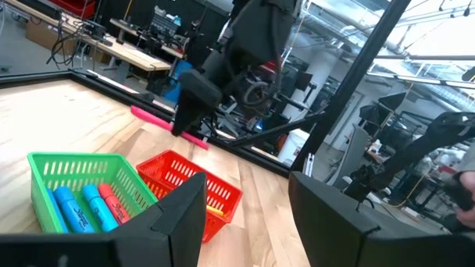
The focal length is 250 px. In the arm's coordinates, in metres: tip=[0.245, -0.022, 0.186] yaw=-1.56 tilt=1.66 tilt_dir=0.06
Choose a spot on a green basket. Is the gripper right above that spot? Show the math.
Green basket: at (73, 169)
Going straight down, the gripper lands: below the image
Gap right in the image ≈ -0.149 m
Gap up in the image ≈ 0.195 m
Image right, in the arm's axes = (cos(yaw), sin(yaw)) = (cos(-1.56), sin(-1.56)) = (0.011, -1.000)
Image up, in the arm's axes = (-sin(yaw), cos(yaw)) = (1.000, 0.011)
Move = gap right × image right + gap up × image up = -0.149 × (0.011, -1.000) + 0.195 × (1.000, 0.011) = (0.193, 0.151) m
Target = tip + move = (0.245, -0.022) + (0.193, 0.151) = (0.438, 0.129) m
Distance to move = √(0.193² + 0.151²) = 0.245 m
Lined up (within 0.02 m)? 0.245 ≥ 0.02, so no
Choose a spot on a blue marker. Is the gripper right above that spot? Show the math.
Blue marker: at (108, 222)
Going straight down, the gripper lands: below the image
Gap right in the image ≈ -0.075 m
Gap up in the image ≈ 0.157 m
Image right, in the arm's axes = (cos(yaw), sin(yaw)) = (cos(-1.56), sin(-1.56)) = (0.011, -1.000)
Image up, in the arm's axes = (-sin(yaw), cos(yaw)) = (1.000, 0.011)
Move = gap right × image right + gap up × image up = -0.075 × (0.011, -1.000) + 0.157 × (1.000, 0.011) = (0.156, 0.077) m
Target = tip + move = (0.245, -0.022) + (0.156, 0.077) = (0.401, 0.055) m
Distance to move = √(0.156² + 0.077²) = 0.174 m
Lined up (within 0.02 m)? 0.174 ≥ 0.02, so no
